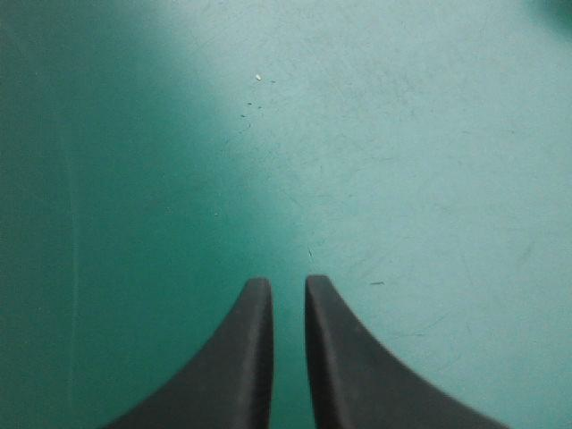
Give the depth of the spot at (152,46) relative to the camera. 43.6 centimeters
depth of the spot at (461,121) 34.0 centimeters
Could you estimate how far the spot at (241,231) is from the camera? 33.9 centimeters
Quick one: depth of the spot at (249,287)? 10.9 centimeters
